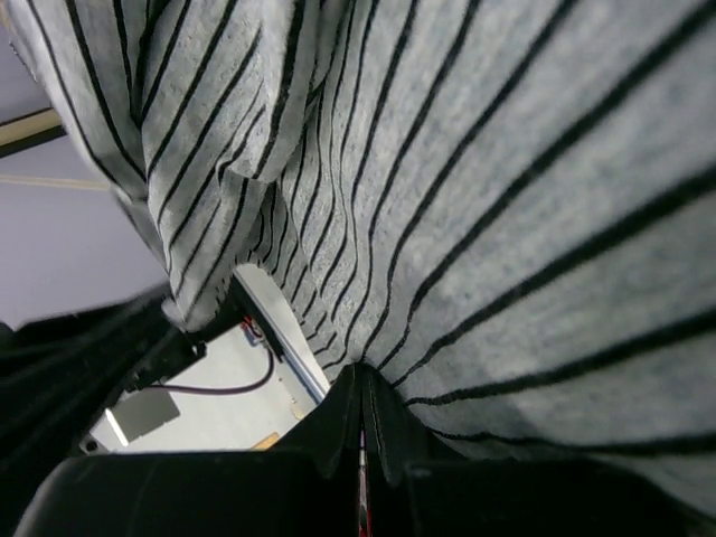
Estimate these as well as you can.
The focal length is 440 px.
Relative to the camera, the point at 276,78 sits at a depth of 8 centimeters.
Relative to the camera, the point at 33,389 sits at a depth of 14 centimeters.
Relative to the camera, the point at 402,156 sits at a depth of 7 centimeters.
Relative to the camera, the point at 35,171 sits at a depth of 59 centimeters.
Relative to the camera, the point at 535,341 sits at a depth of 6 centimeters.
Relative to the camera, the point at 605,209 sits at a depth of 4 centimeters.
